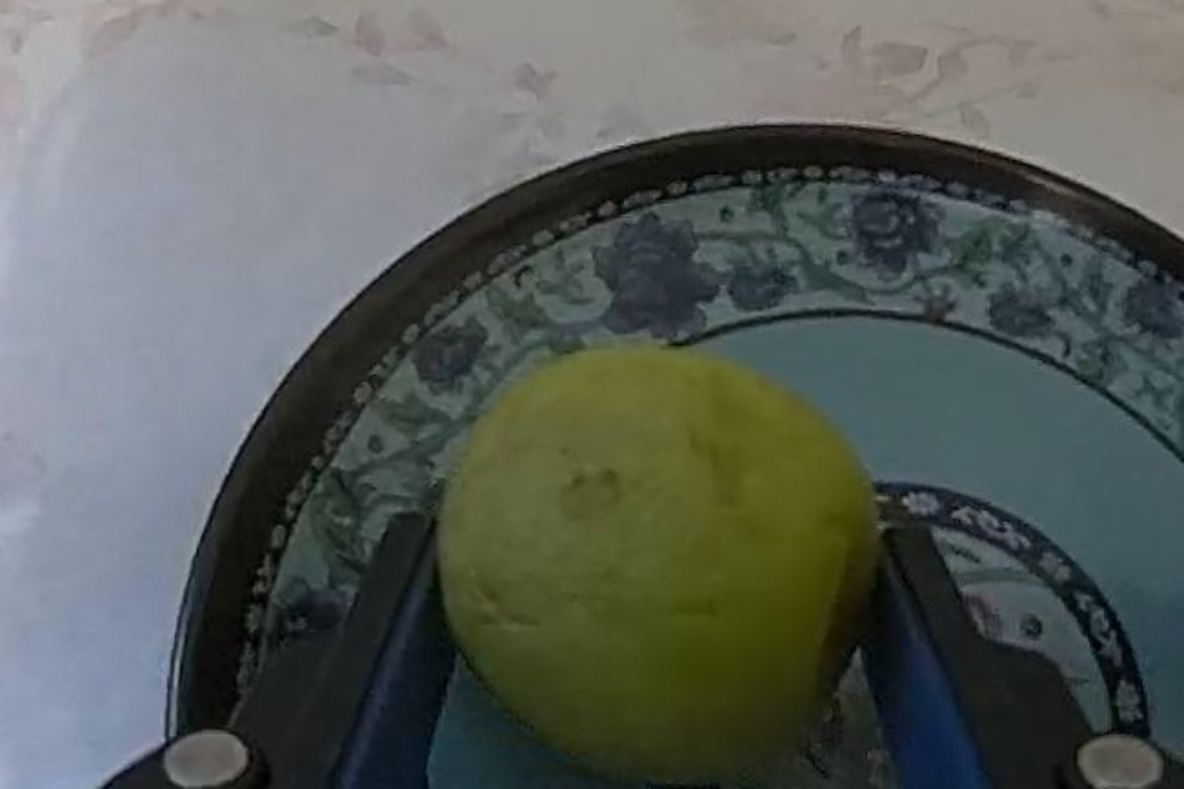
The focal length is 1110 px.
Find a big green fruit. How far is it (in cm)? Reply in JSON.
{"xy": [661, 533], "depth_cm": 9.3}
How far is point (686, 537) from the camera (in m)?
0.094
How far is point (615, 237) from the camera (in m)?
0.159
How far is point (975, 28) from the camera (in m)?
0.231
